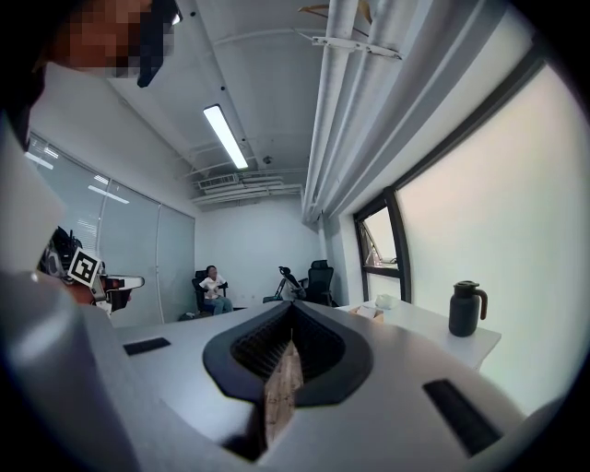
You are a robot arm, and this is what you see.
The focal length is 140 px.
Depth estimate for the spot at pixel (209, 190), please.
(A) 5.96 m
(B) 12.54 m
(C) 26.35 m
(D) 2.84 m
(D) 2.84 m

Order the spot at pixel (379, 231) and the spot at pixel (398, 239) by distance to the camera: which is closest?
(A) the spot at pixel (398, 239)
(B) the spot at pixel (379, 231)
(A) the spot at pixel (398, 239)

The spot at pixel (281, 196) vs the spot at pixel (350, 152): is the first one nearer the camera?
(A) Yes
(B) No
(B) No

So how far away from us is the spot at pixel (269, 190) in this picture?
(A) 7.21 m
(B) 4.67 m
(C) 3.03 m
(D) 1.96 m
(C) 3.03 m

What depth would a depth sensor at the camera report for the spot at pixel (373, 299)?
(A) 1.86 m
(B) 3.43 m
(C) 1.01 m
(A) 1.86 m

